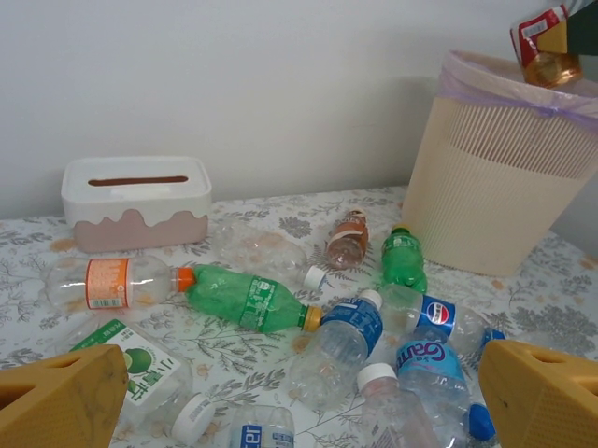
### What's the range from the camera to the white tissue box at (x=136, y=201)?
I'd estimate 18.8 inches.

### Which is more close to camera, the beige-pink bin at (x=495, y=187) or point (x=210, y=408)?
The nearer one is point (x=210, y=408).

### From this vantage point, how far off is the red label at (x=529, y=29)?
Approximately 17.5 inches.

